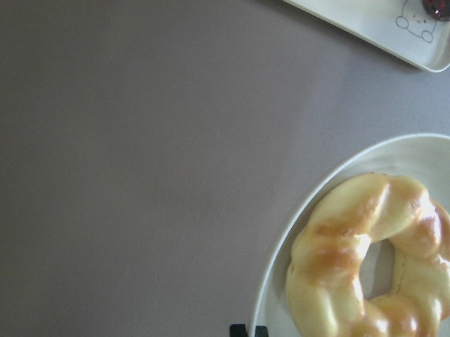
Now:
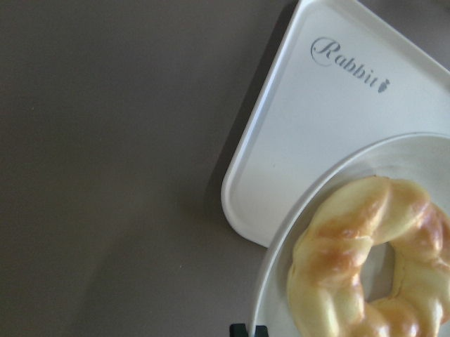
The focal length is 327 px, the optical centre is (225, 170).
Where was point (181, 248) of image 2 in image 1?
[184, 34]
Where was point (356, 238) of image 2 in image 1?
moved
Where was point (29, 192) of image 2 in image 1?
out of view
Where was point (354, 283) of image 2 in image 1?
moved
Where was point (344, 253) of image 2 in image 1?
moved
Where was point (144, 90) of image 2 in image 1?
out of view
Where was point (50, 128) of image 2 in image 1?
out of view
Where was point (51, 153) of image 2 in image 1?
out of view
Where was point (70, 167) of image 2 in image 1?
out of view
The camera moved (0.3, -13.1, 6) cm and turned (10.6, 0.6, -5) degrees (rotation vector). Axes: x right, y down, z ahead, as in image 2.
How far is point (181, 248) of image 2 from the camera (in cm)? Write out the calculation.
Match in image 1: (184, 34)
Lens distortion: small
With the camera's turn undone = (184, 34) rotated by (-10.6, -0.6, 5) degrees = (192, 97)
Shift in y = 97 - 248 = -151 px
Pixels from centre = 97 - 170 = -73 px
Depth = (focal length · move down - pixels from centre · move ahead) / shift = (327 · (-13.1) - (-73) · 6) / (-151) = (-4283.7 - (-438)) / (-151) = -3845.7 / (-151) = 25.5 cm
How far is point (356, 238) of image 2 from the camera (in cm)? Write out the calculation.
Match in image 1: it moved, so can't triangulate
Depth by eye ≈ 15.5 cm
